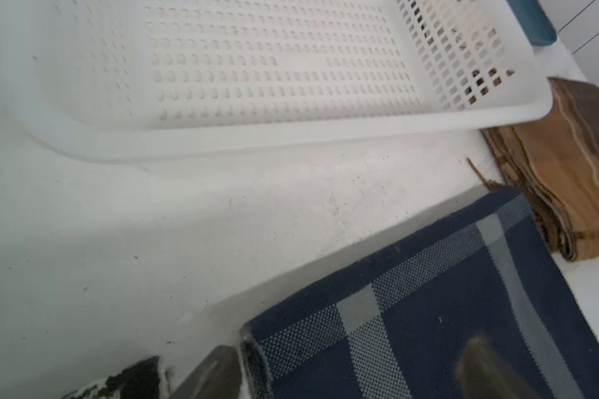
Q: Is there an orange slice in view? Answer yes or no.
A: No.
Q: Does the white perforated basket at (x=266, y=137) lie on the left-hand or right-hand side of the gripper? It may not be in the frame, in which case answer "missing".
A: Left.
